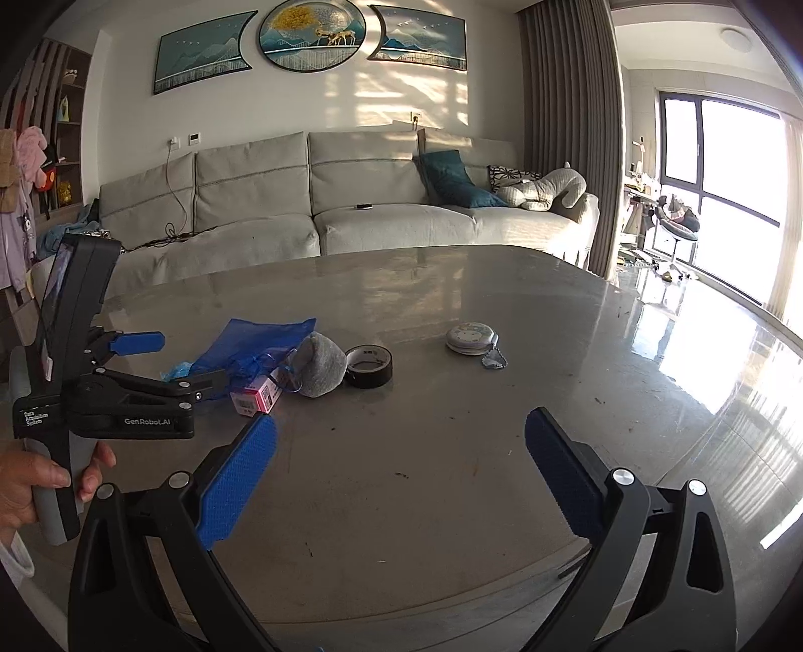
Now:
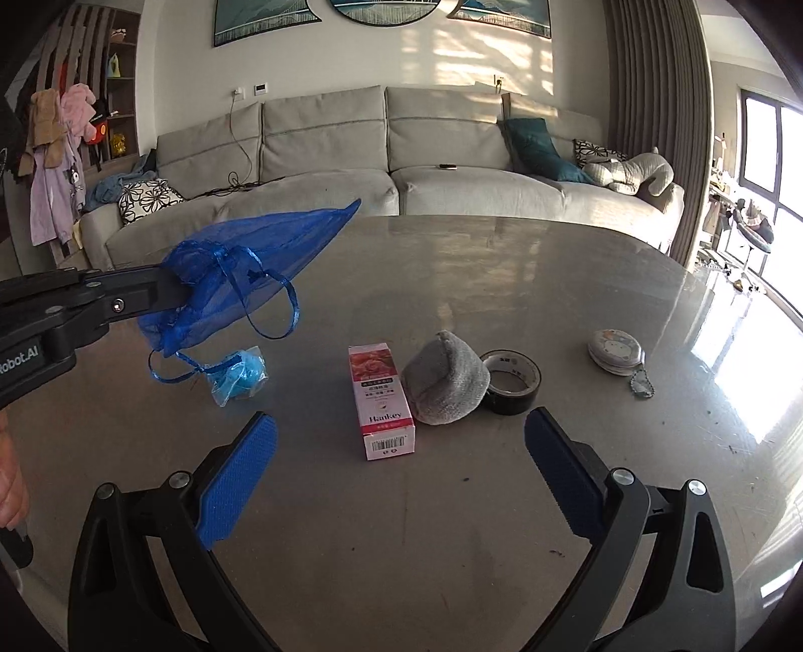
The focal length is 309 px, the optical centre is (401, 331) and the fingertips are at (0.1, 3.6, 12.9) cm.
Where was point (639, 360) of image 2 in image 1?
[489, 342]
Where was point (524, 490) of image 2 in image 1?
[376, 434]
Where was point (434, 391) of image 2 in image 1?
[307, 371]
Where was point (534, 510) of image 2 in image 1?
[383, 446]
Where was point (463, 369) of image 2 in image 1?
[324, 354]
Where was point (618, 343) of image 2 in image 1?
[471, 331]
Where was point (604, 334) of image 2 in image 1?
[460, 327]
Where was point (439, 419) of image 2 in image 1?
[313, 390]
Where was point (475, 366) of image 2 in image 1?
[333, 352]
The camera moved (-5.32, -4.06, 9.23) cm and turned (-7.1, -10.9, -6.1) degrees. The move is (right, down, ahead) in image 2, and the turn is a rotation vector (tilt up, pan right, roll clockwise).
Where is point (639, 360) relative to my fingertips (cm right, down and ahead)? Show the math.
In image 1: (489, 342)
Lens distortion: too large to triangulate
Depth by eye ≈ 21.2 cm
Right of the camera ≈ 21.0 cm
Down from the camera ≈ 2.6 cm
From the fingertips = (right, down, depth) - fingertips = (21.0, 2.6, 21.2) - (0.1, 3.6, 12.9) = (20.9, -1.0, 8.3) cm
Is that point where the fingertips would close? no
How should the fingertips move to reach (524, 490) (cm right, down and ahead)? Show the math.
In image 1: (376, 434)
Lens distortion: too large to triangulate
Depth by eye ≈ 15.2 cm
Right of the camera ≈ 7.2 cm
Down from the camera ≈ 9.3 cm
From the fingertips = (right, down, depth) - fingertips = (7.2, 9.3, 15.2) - (0.1, 3.6, 12.9) = (7.1, 5.7, 2.3) cm
Is that point where the fingertips would close? no
